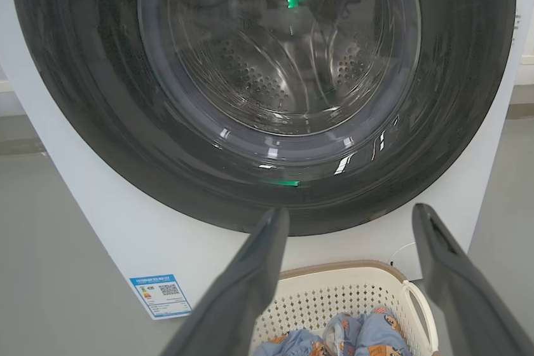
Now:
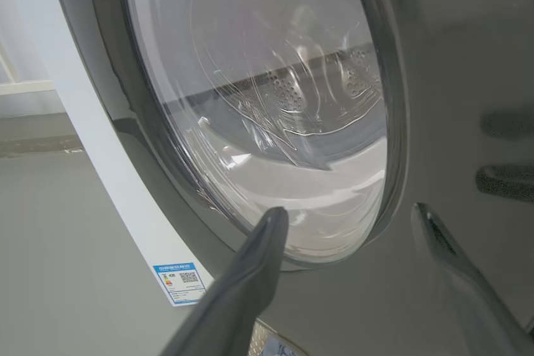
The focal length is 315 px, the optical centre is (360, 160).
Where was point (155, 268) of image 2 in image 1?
[132, 281]
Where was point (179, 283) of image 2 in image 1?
[159, 296]
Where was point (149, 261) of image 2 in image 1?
[125, 273]
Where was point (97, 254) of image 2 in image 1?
[73, 264]
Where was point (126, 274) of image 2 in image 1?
[104, 285]
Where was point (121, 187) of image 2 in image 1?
[91, 196]
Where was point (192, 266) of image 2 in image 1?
[172, 277]
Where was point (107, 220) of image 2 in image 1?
[84, 227]
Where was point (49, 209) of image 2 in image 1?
[23, 215]
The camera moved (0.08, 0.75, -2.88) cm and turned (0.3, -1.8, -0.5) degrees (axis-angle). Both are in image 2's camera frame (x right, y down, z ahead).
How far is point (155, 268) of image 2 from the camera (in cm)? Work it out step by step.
Same point in image 1: (132, 281)
Lens distortion: too large to triangulate
Depth by eye ≈ 51.0 cm
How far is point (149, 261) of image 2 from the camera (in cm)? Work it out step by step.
Same point in image 1: (125, 273)
Lens distortion: too large to triangulate
Depth by eye ≈ 50.1 cm
